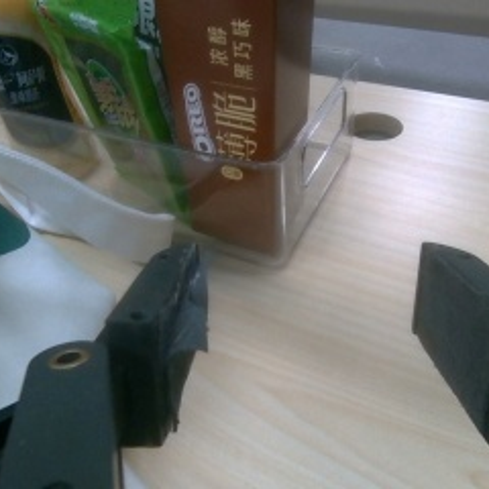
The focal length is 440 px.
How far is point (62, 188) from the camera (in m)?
0.16
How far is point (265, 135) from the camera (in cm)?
20.7
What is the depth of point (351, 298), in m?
0.25
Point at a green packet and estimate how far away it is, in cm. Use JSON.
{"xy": [92, 27], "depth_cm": 20.9}
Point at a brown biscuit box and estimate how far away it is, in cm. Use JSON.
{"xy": [235, 41], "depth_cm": 17.9}
